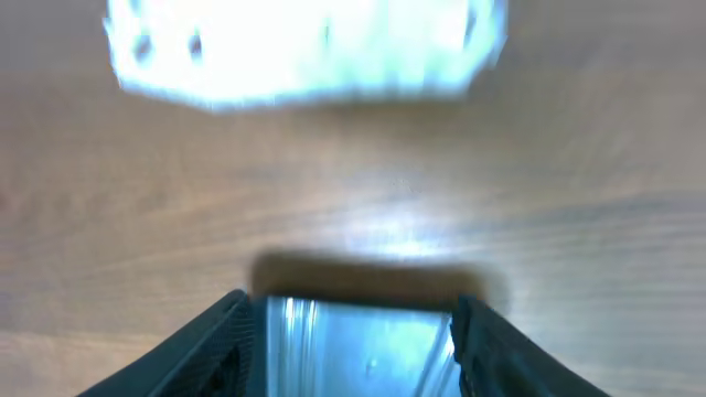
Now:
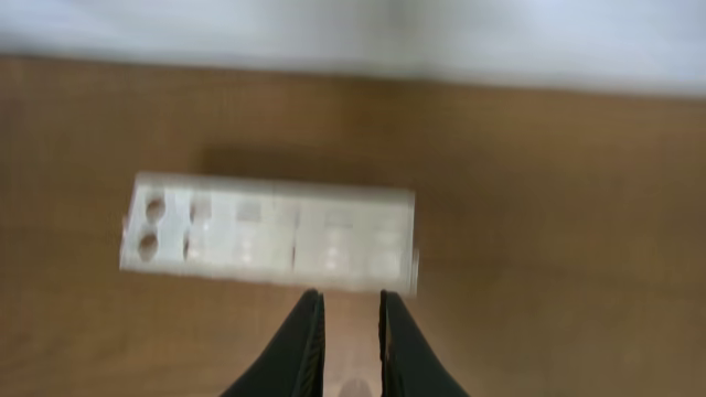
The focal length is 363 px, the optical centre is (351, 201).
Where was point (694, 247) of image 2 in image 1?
out of view
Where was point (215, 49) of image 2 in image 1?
out of view
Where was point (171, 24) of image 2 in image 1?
out of view
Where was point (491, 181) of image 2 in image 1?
out of view
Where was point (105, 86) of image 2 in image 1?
out of view
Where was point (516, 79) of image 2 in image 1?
out of view
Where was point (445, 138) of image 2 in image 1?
out of view
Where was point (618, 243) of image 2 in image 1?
out of view
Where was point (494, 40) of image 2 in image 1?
out of view
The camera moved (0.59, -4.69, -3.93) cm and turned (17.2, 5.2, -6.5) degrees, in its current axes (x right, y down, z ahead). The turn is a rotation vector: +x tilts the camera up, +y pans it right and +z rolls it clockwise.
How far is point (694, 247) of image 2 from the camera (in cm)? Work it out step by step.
Same point in image 1: out of view, so can't triangulate
Depth ≈ 29.0 cm
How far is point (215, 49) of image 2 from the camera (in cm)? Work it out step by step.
Same point in image 1: out of view, so can't triangulate
Depth ≈ 34.2 cm
